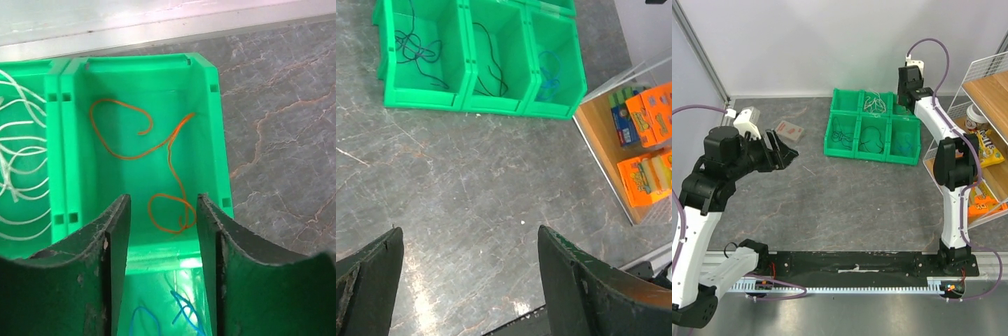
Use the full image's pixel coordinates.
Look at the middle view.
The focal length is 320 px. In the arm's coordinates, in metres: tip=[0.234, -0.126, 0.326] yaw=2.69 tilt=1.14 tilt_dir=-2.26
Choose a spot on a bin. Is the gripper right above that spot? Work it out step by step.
Bin: at (453, 100)
Spot straight below the gripper: (364, 252)
Gap right in the image ≈ 0.109 m
Gap up in the image ≈ 0.229 m
Image right, in the arm's axes = (cos(yaw), sin(yaw)) = (cos(2.69), sin(2.69)) = (-0.900, 0.436)
Image up, in the arm's axes = (-sin(yaw), cos(yaw)) = (-0.436, -0.900)
Move = gap right * image right + gap up * image up = 0.109 * (-0.900, 0.436) + 0.229 * (-0.436, -0.900) = (-0.198, -0.159) m
Goal = tip + move = (0.234, -0.126) + (-0.198, -0.159) = (0.036, -0.285) m
Length of the move = sqrt((-0.198)^2 + (-0.159)^2) = 0.254 m
Lined up (within 0.02 m)? 0.254 >= 0.02, so no
